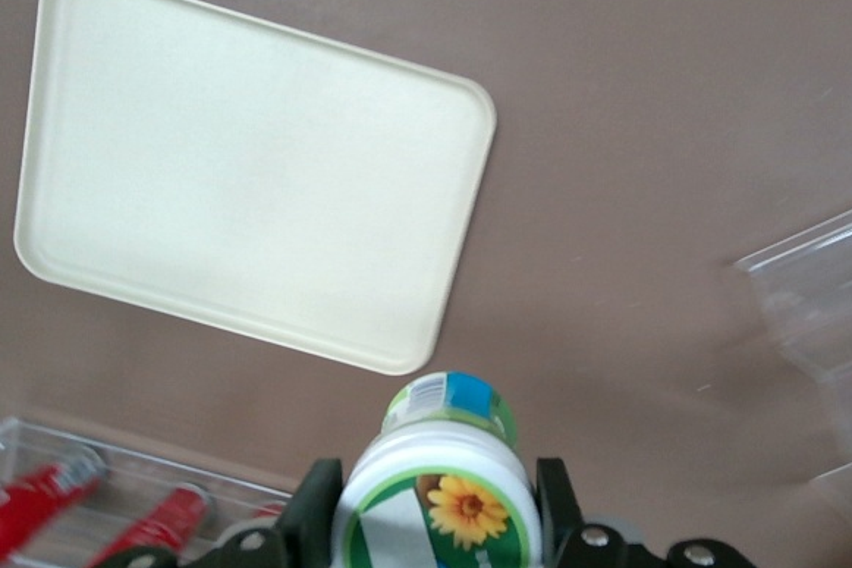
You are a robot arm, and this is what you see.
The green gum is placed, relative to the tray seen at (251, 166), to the right in this shot.
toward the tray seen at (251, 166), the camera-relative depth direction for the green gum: farther
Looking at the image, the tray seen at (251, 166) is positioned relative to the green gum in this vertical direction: up.
